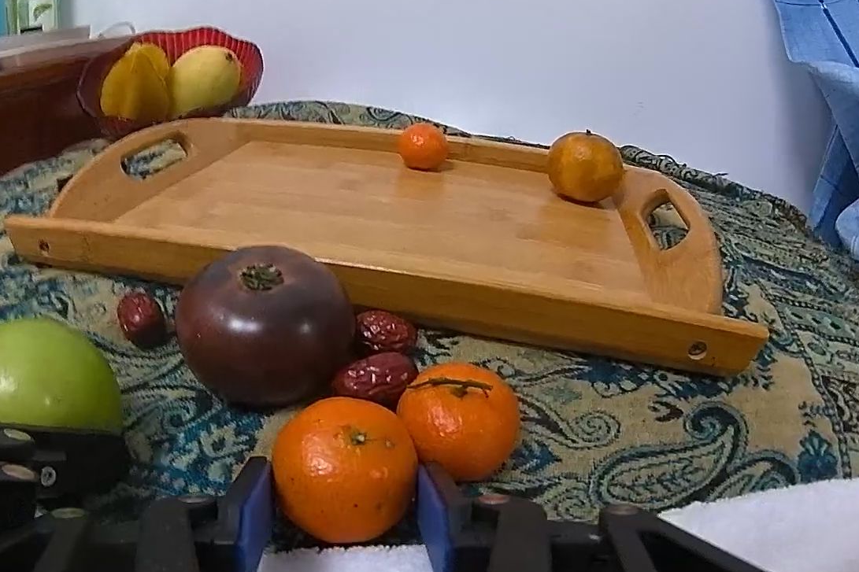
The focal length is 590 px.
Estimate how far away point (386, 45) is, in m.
0.728
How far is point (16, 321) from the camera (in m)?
0.168
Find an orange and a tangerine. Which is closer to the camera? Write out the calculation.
Orange: pixel (345, 461), depth ≈ 13.2 cm
Tangerine: pixel (423, 145), depth ≈ 40.5 cm
Depths: 13.2 < 40.5
Closer to the camera: orange
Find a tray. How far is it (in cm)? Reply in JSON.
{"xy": [472, 245], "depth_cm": 30.1}
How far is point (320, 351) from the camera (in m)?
0.198
